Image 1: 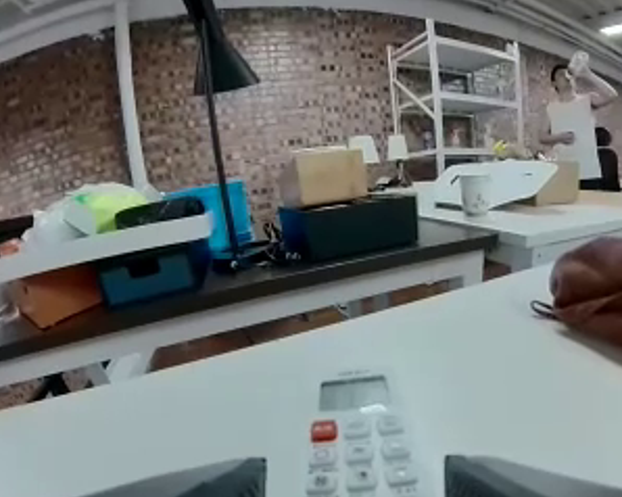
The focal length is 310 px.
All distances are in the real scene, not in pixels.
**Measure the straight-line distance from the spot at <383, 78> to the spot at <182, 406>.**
Around 3.12 meters, point to point.

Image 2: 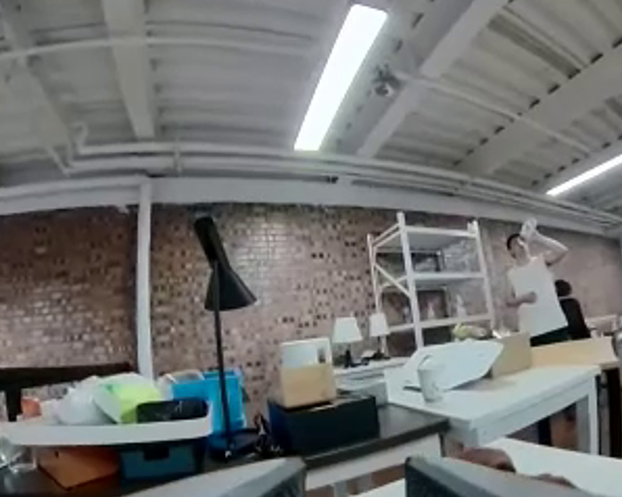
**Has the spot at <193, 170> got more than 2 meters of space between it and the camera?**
Yes

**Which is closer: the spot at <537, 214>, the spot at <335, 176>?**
Looks like the spot at <335, 176>.

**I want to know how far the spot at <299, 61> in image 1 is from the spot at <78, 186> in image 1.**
I get 2.02 meters.

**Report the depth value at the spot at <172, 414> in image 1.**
About 0.17 meters from the camera.

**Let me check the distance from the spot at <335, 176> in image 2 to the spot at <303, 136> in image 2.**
About 1.20 meters, straight-line.

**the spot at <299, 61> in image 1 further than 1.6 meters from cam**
Yes

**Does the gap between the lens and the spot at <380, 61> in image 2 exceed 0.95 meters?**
Yes

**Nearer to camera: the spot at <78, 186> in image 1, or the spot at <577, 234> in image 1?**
The spot at <577, 234> in image 1, it seems.

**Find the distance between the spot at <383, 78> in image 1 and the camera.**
Roughly 2.73 meters from the viewpoint.

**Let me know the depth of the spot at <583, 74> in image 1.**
Depth: 1.89 meters.

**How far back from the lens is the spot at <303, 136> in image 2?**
Around 2.24 meters.

